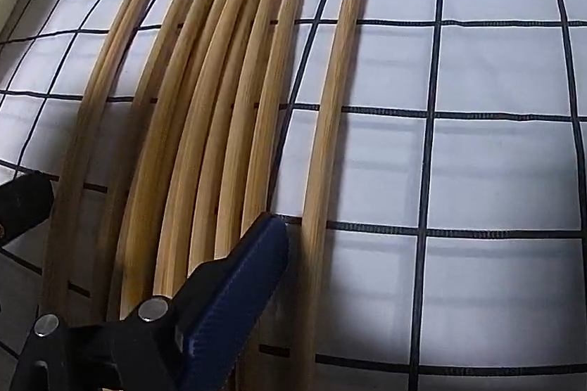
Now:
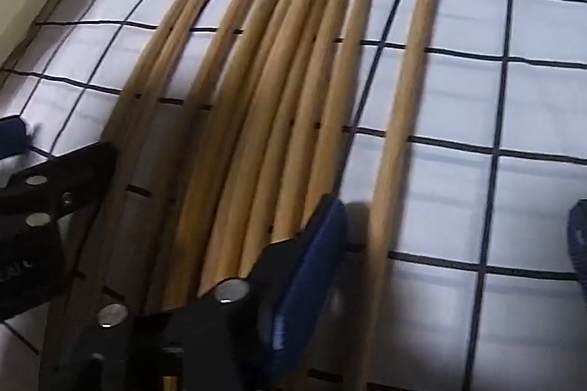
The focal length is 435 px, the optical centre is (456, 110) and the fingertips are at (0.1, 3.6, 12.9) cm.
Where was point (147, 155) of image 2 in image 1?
[101, 153]
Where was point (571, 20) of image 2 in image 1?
out of view
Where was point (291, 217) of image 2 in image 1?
[233, 197]
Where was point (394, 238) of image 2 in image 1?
[333, 207]
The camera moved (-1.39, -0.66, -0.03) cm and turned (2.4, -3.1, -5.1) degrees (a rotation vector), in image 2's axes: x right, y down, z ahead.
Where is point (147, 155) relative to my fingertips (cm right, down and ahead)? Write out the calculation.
In image 1: (101, 153)
Lens distortion: too large to triangulate
Estimated depth ≈ 13.3 cm
Right of the camera ≈ -11.7 cm
Down from the camera ≈ 1.7 cm
Offset = (right, down, depth) − fingertips = (-11.7, 1.7, 13.3) − (0.1, 3.6, 12.9) = (-11.8, -1.9, 0.4) cm
Between the fingers? no
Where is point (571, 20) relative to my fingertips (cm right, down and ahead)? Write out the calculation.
In image 1: out of view, so can't triangulate
Estimated depth ≈ 17.4 cm
Right of the camera ≈ 4.8 cm
Down from the camera ≈ -3.7 cm
Offset = (right, down, depth) − fingertips = (4.8, -3.7, 17.4) − (0.1, 3.6, 12.9) = (4.7, -7.3, 4.5) cm
Between the fingers? no
